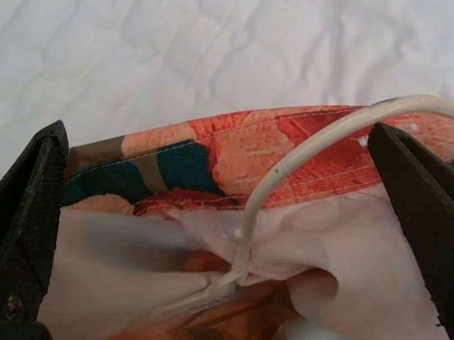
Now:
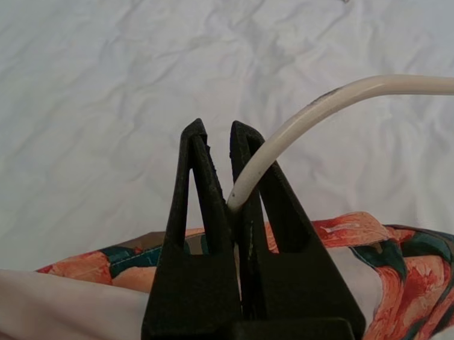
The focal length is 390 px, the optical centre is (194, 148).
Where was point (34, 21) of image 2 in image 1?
out of view
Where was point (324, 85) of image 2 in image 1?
out of view
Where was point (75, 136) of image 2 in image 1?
[74, 4]
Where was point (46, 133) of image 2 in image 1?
[39, 1]
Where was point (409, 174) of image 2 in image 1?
out of view
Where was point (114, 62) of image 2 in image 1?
out of view
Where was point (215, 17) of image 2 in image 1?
out of view
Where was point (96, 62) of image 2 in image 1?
out of view
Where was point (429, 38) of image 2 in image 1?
out of view
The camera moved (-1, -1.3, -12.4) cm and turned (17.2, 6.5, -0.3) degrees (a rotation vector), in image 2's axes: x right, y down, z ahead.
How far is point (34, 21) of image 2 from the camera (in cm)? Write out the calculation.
Same point in image 1: out of view, so can't triangulate
Estimated depth ≈ 67.8 cm
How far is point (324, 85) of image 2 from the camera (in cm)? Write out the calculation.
Same point in image 1: out of view, so can't triangulate
Estimated depth ≈ 54.7 cm
